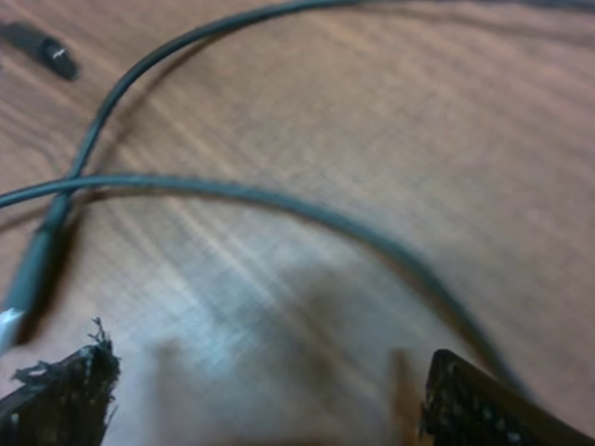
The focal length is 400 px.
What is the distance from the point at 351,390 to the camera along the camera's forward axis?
119 mm

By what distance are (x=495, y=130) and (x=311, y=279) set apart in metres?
0.083

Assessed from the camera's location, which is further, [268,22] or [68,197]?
[268,22]

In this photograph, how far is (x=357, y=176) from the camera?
138 millimetres

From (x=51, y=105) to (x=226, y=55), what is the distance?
0.224 feet

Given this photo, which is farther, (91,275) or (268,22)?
(268,22)

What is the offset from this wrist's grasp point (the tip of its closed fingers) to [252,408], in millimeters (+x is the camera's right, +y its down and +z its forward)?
(-8, 20, 23)

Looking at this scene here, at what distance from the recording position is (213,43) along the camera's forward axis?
0.498 ft

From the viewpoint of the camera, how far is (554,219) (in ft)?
0.441

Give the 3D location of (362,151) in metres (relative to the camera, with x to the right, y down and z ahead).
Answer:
(0.022, -0.025, 0.140)

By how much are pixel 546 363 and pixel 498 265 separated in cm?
3.1

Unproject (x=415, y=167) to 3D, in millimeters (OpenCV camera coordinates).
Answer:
(40, -19, 139)

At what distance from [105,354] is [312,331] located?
60 mm

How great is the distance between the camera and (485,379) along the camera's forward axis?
7.8 centimetres

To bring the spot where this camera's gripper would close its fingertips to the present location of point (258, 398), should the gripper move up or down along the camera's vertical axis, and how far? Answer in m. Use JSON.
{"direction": "down", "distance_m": 0.017}

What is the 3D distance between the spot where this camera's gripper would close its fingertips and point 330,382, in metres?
0.032

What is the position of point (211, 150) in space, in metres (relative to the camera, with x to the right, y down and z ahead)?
(-0.030, -0.025, 0.140)

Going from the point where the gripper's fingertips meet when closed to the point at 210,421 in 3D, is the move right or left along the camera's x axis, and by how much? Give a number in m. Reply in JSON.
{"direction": "left", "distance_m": 0.020}

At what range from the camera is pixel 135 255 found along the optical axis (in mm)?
129

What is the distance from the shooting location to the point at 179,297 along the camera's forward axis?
12.6 cm

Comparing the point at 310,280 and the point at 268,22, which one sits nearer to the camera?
the point at 310,280

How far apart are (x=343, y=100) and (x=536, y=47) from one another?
0.075 meters

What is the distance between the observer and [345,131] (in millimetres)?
142

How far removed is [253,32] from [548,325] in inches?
5.60

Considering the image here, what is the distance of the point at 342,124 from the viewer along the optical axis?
5.63 inches
